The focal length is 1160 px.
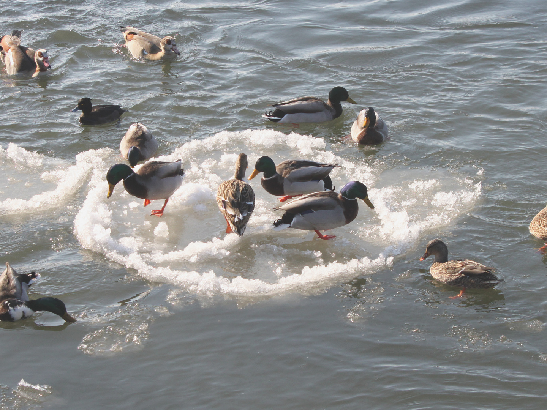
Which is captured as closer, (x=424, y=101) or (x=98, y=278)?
(x=98, y=278)

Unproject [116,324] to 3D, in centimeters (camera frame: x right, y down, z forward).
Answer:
(-136, 103, 998)

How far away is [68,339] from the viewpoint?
974 centimetres

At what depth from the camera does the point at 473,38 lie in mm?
24038

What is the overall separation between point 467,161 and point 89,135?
5.94m

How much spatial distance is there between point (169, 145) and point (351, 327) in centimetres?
791

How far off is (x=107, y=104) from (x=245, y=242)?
26.0ft

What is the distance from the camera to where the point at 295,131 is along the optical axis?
1880cm

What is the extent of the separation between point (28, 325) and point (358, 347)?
9.77 ft

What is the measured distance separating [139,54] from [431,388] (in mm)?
16132

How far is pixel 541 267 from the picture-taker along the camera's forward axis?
11563mm

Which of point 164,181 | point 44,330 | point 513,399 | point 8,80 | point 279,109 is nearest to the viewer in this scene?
point 513,399

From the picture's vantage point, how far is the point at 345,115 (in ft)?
65.7

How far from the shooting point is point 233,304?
1057 cm

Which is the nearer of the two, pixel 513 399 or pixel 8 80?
pixel 513 399

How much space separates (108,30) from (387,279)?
1648cm

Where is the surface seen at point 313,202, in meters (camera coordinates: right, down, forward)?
(0.44, -0.02, 12.56)

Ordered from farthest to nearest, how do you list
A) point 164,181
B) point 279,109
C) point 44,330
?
1. point 279,109
2. point 164,181
3. point 44,330

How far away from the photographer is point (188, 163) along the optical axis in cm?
1615

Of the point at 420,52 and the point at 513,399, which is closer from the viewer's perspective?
the point at 513,399

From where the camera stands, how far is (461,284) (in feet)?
35.6

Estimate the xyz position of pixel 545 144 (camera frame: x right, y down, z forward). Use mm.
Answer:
(3844, -852, 16353)

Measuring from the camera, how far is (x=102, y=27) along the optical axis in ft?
87.1
